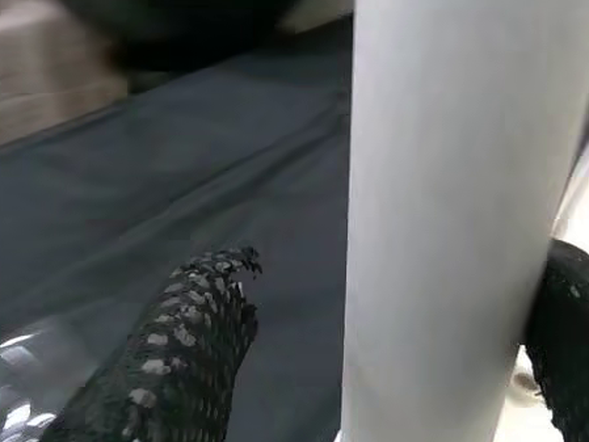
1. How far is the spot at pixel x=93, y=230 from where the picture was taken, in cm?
Its depth is about 32.0 cm.
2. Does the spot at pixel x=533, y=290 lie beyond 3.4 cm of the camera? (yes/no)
yes
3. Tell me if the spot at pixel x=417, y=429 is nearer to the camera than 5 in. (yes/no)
yes
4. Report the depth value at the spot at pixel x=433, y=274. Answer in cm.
Close to 7.4 cm.
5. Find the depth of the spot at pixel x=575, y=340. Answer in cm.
Roughly 7.1 cm from the viewpoint.
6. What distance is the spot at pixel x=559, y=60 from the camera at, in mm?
That's 61 mm.
